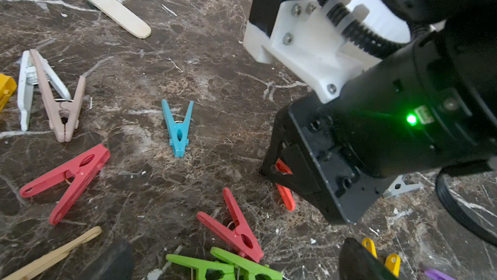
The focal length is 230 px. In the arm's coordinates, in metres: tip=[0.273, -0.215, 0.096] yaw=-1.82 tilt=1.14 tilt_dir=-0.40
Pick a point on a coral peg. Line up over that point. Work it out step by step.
Coral peg: at (85, 172)
Where the gripper would land: (198, 273)
Gap right in the picture: about -0.089 m
Gap up in the picture: about 0.056 m
Picture right, in the arm's axes = (cos(yaw), sin(yaw)) = (cos(-1.82), sin(-1.82)) = (-0.247, -0.969)
Picture up, in the arm's axes = (-sin(yaw), cos(yaw)) = (0.969, -0.247)
Move = gap right * picture right + gap up * picture up = -0.089 * (-0.247, -0.969) + 0.056 * (0.969, -0.247) = (0.076, 0.072) m
Goal = tip + move = (0.273, -0.215) + (0.076, 0.072) = (0.349, -0.143) m
Distance to move = sqrt(0.076^2 + 0.072^2) = 0.105 m
Lined up before moving (within 0.02 m)? 0.105 >= 0.02, so no
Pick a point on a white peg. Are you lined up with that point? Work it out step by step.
White peg: at (23, 88)
Where the gripper would land: (198, 273)
Gap right in the picture: about -0.153 m
Gap up in the picture: about 0.114 m
Picture right, in the arm's axes = (cos(yaw), sin(yaw)) = (cos(-1.82), sin(-1.82)) = (-0.247, -0.969)
Picture up, in the arm's axes = (-sin(yaw), cos(yaw)) = (0.969, -0.247)
Move = gap right * picture right + gap up * picture up = -0.153 * (-0.247, -0.969) + 0.114 * (0.969, -0.247) = (0.148, 0.120) m
Goal = tip + move = (0.273, -0.215) + (0.148, 0.120) = (0.421, -0.095) m
Distance to move = sqrt(0.148^2 + 0.120^2) = 0.191 m
Lined up (within 0.02 m)? 0.191 >= 0.02, so no
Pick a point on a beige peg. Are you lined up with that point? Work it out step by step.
Beige peg: at (61, 102)
Where the gripper would land: (198, 273)
Gap right in the picture: about -0.121 m
Gap up in the picture: about 0.104 m
Picture right, in the arm's axes = (cos(yaw), sin(yaw)) = (cos(-1.82), sin(-1.82)) = (-0.247, -0.969)
Picture up, in the arm's axes = (-sin(yaw), cos(yaw)) = (0.969, -0.247)
Move = gap right * picture right + gap up * picture up = -0.121 * (-0.247, -0.969) + 0.104 * (0.969, -0.247) = (0.131, 0.092) m
Goal = tip + move = (0.273, -0.215) + (0.131, 0.092) = (0.404, -0.123) m
Distance to move = sqrt(0.131^2 + 0.092^2) = 0.160 m
Lined up (within 0.02 m)? 0.160 >= 0.02, so no
